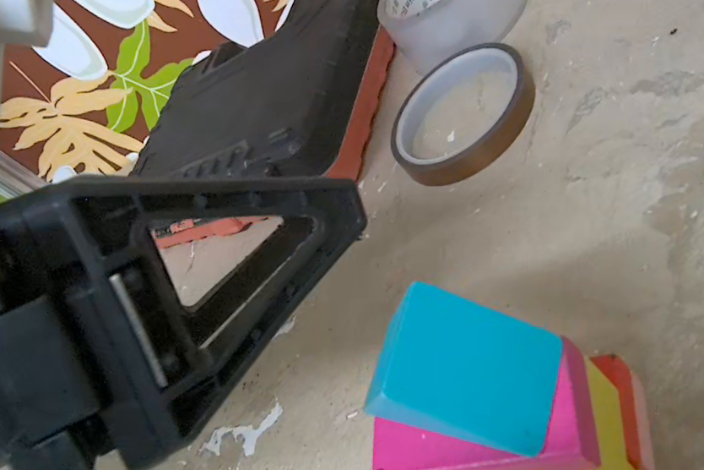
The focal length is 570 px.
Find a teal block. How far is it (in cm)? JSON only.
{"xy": [467, 377], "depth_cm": 13.8}
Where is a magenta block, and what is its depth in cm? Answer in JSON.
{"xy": [421, 461], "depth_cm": 15.5}
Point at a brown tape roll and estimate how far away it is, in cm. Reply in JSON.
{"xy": [489, 60], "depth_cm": 35.8}
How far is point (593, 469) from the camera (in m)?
0.14
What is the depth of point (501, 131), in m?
0.32
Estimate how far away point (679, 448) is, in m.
0.20
